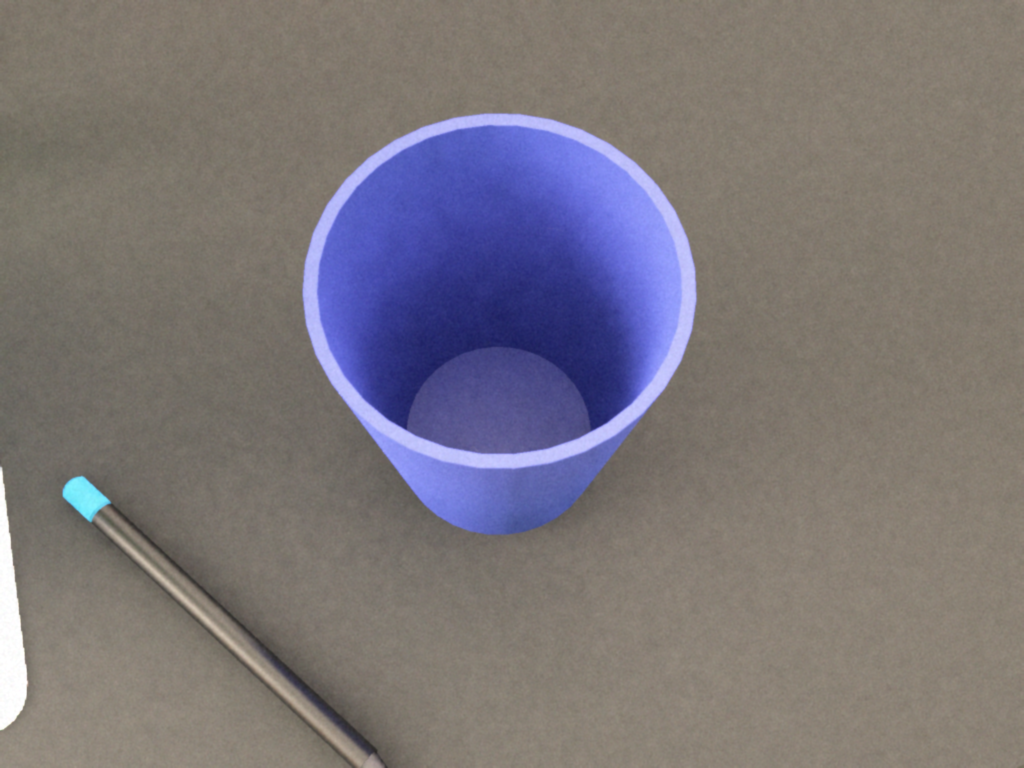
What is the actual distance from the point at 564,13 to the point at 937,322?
159 mm

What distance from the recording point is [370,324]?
313mm

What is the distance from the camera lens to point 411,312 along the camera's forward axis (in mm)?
333

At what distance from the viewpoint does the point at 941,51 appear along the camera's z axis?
0.42 m

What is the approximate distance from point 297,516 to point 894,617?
169 millimetres

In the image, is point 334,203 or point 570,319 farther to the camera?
point 570,319

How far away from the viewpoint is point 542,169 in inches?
11.62

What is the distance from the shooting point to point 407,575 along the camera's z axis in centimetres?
34.9

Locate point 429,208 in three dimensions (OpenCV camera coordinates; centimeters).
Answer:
(-2.0, -4.3, 30.3)

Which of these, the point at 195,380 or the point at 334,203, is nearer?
the point at 334,203

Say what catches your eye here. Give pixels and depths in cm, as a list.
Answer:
- cup [499, 310]: 35.2 cm

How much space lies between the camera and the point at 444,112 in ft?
1.33

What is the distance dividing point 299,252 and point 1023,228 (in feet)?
0.74

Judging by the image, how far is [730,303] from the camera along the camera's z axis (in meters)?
0.38

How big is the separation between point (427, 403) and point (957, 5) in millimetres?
228

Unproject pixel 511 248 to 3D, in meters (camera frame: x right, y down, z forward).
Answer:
(0.000, -0.035, 0.326)

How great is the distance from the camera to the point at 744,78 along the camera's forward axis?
0.41m
